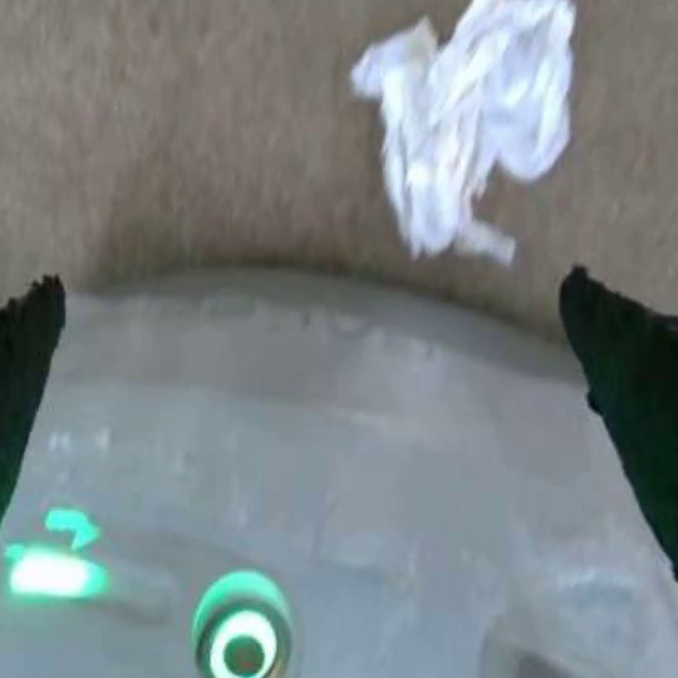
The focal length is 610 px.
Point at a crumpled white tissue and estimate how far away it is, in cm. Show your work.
Position in the image: (472, 106)
Opposite edges: (378, 109), (571, 119)
Apparent size = sqrt((571 - 378)^2 + (119 - 109)^2) = 193 px
Physical size ≈ 8.2 cm
Depth = focal length * physical size / apparent size = 610 * 8.2 / 193 = 25.9 cm
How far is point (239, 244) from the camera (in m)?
0.344
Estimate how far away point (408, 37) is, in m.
0.263
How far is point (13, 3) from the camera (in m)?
0.337
